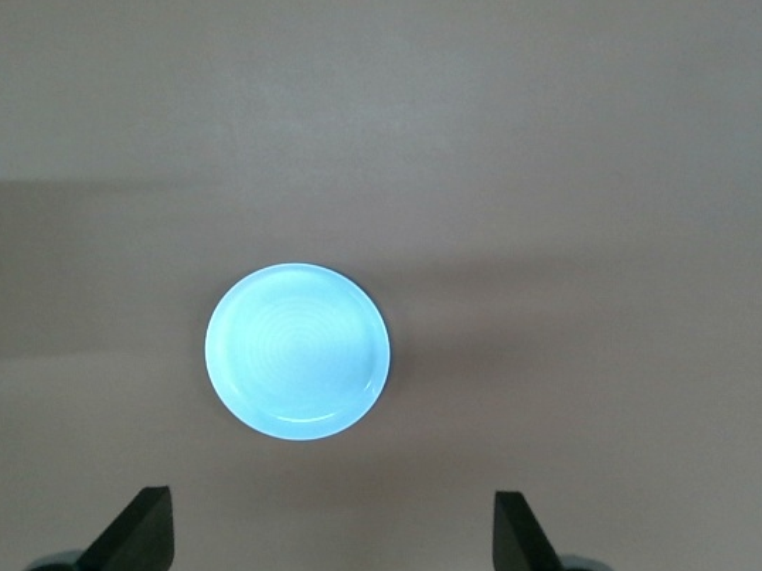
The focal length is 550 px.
<question>Check whether the plate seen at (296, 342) lies right of the TCP.</question>
<answer>Nope.</answer>
<question>How far is it, along the gripper's heading, from the fingertips to the plate, in cm? Reply in plain English.</question>
<answer>Around 39.8 cm to go.</answer>
